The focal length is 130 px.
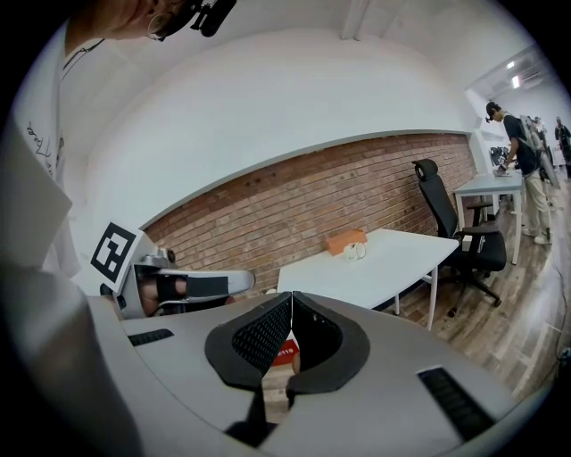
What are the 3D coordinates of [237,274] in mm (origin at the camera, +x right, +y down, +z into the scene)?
(-61, 54, 146)

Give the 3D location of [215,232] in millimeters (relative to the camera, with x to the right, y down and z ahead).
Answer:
(-543, 36, 907)

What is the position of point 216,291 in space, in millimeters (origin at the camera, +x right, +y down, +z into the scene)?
(-77, 66, 122)

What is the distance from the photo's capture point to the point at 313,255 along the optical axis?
922 mm

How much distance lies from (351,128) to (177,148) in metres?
1.190

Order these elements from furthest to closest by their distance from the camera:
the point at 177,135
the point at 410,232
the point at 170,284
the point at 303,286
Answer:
the point at 410,232 → the point at 177,135 → the point at 303,286 → the point at 170,284

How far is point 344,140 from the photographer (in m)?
0.785

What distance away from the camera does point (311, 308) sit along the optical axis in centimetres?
7.8

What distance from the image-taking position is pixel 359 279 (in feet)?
1.526

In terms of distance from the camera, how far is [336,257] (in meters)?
0.751

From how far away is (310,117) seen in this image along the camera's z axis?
72.3 cm

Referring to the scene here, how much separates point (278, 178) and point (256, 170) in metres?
0.171

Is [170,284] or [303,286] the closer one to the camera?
[170,284]

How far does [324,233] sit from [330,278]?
40.4cm

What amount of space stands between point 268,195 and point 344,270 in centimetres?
66.1

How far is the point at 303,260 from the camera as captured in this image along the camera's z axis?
92.0 cm

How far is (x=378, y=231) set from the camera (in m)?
0.878

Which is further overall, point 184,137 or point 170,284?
point 184,137

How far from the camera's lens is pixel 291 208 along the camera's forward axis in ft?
2.972

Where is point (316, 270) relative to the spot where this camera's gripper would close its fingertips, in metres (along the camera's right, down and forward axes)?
(0.146, 0.175, 0.594)

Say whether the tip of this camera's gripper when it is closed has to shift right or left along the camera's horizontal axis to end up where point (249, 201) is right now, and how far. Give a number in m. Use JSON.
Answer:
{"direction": "left", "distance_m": 0.275}

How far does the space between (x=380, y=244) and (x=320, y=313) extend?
78.1cm

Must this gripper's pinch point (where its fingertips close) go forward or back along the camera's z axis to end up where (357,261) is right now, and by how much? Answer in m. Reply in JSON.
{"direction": "forward", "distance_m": 0.501}

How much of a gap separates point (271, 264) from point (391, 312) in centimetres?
112.0

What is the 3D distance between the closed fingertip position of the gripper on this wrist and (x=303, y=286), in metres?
0.525

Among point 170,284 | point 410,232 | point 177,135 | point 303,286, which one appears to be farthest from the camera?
point 410,232

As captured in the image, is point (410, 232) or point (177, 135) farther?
point (410, 232)
